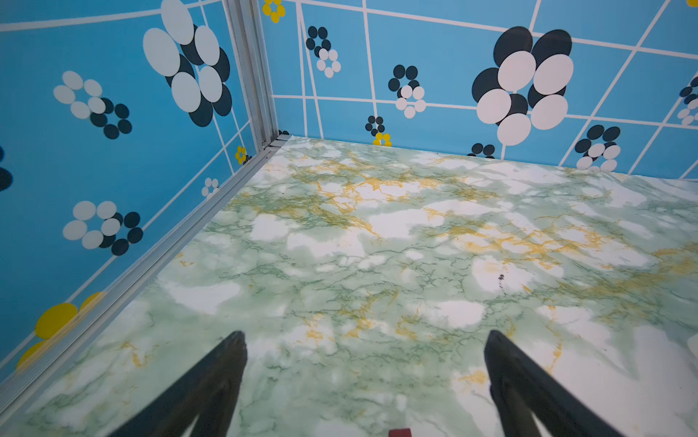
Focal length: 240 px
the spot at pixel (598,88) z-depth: 38.9 cm
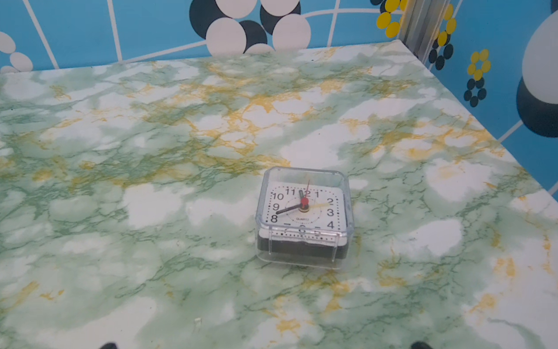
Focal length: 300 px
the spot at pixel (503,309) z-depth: 18.0 cm
